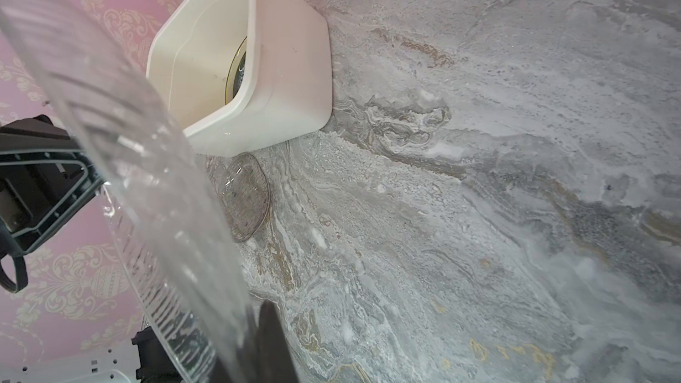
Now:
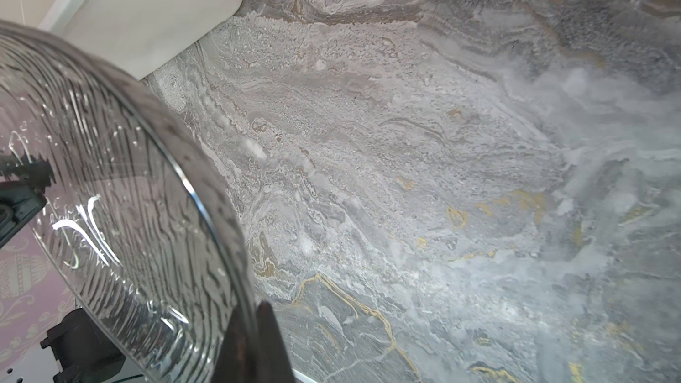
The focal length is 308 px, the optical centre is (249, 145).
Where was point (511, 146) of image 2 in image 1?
[529, 304]
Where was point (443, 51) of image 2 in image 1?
[479, 209]
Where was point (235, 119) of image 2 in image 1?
[306, 209]
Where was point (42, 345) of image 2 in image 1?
[128, 346]
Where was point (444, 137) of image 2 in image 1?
[474, 278]
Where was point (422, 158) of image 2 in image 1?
[454, 290]
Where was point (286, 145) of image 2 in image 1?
[344, 243]
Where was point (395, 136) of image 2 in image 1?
[434, 265]
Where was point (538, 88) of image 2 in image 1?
[554, 263]
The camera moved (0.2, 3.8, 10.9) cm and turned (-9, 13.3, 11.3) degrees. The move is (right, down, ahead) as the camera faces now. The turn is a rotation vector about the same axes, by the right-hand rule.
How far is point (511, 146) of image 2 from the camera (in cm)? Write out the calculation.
In image 1: (529, 304)
Lens distortion: small, but non-square pixels can throw off triangulation
Depth by eye ≈ 21.6 cm
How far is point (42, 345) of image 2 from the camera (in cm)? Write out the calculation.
In image 1: (128, 346)
Lens distortion: small, but non-square pixels can throw off triangulation
Depth by eye ≈ 38.2 cm
